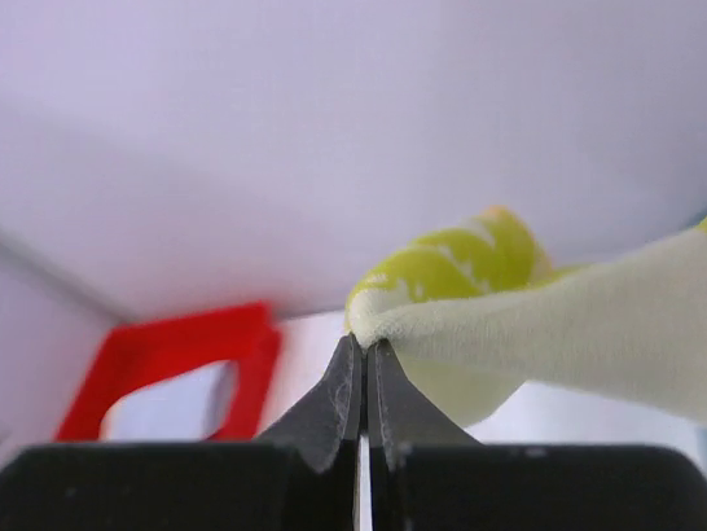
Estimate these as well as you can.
<question>What distance is the spot at (347, 122) from the camera at? Tell me briefly.</question>
<answer>Maybe 511 millimetres.</answer>
<question>Estimate depth: the spot at (532, 69). Tell me briefly.</question>
<answer>Depth: 434 millimetres.</answer>
<question>What's the distance from my viewpoint to the spot at (337, 227)? Tell me briefly.</question>
<answer>Maybe 650 millimetres.</answer>
<question>Where along the depth axis is the spot at (187, 101), counting from the camera? Tell me briefly.</question>
<answer>Approximately 519 millimetres.</answer>
<question>Is the spot at (468, 30) further away from the camera than the spot at (596, 472)?</question>
<answer>Yes.</answer>
<question>how far the spot at (347, 122) from the spot at (187, 101)
Tell me briefly.</question>
<answer>Around 164 millimetres.</answer>
<question>For this image, determine the depth of the spot at (563, 139). Tell me briefly.</question>
<answer>Its depth is about 487 millimetres.</answer>
